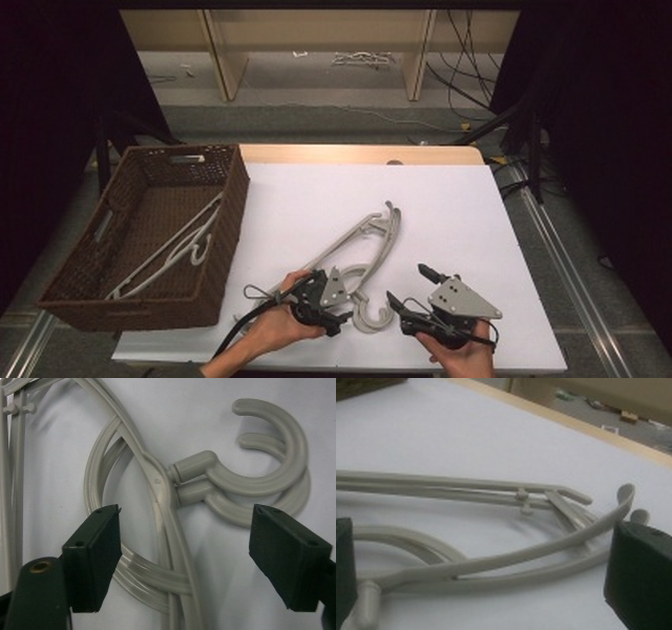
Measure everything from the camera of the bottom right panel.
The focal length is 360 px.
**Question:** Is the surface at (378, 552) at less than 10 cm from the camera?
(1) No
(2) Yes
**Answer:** (1) No

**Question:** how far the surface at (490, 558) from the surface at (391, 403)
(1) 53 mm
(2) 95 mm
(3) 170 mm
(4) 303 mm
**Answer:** (4) 303 mm

